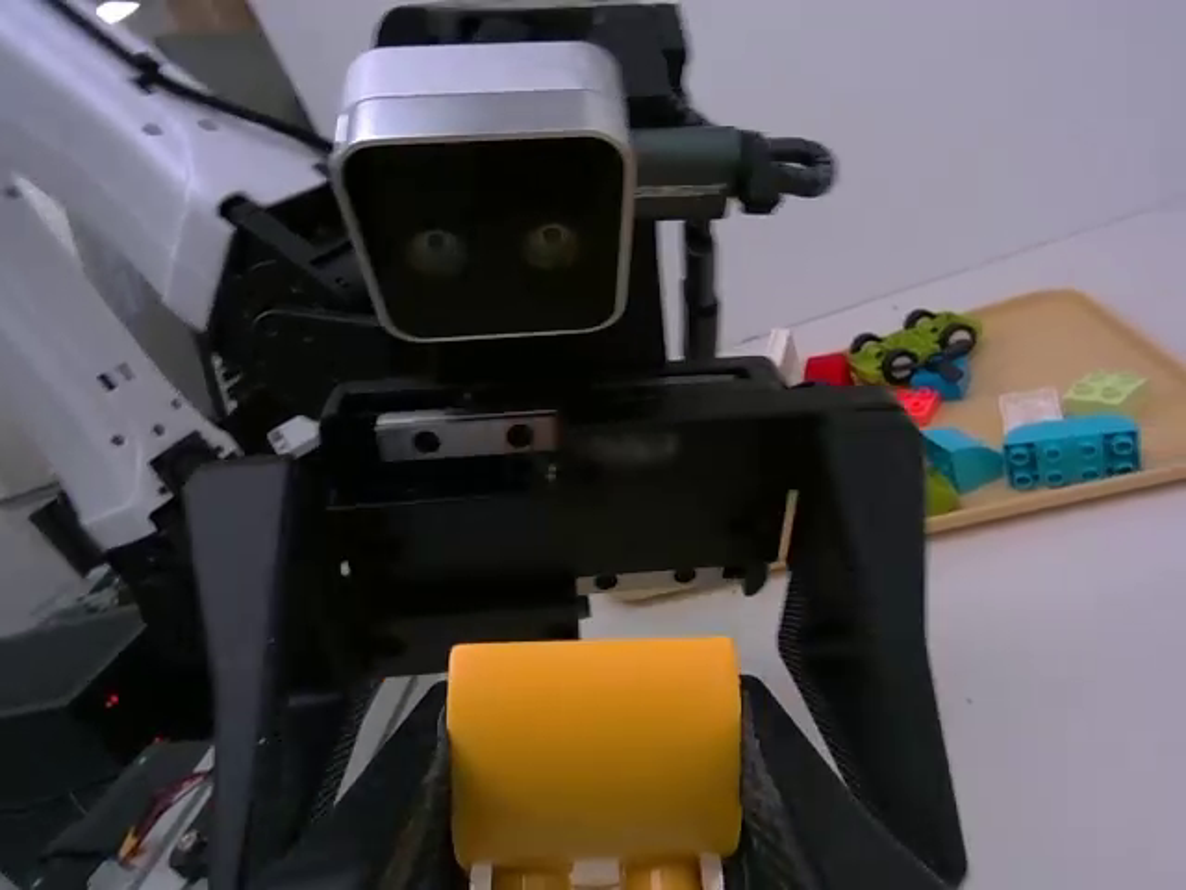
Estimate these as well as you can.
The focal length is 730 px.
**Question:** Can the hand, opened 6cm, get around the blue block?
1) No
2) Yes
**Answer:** 2

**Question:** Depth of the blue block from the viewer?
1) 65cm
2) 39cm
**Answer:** 2

